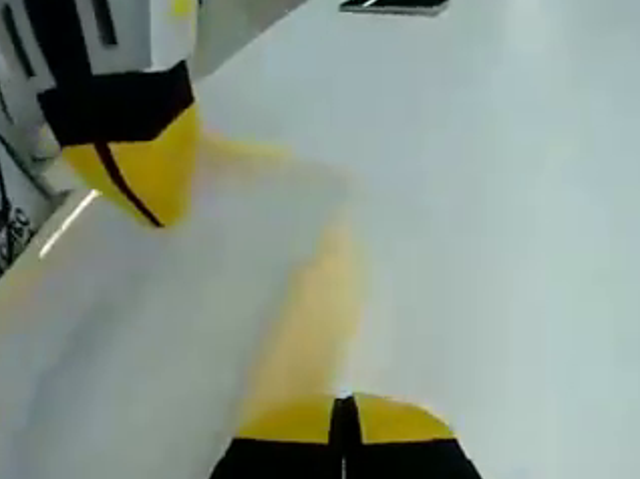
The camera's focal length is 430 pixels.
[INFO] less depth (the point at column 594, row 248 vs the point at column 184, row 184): The point at column 184, row 184
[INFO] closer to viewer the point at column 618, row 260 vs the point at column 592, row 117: The point at column 618, row 260
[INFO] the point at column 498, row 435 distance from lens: 15.8 cm
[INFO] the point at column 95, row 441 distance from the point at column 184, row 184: 14.5 cm
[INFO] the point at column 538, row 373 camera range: 17.4 cm
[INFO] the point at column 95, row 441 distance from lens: 18.1 cm
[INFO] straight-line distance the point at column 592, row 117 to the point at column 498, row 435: 29.4 cm
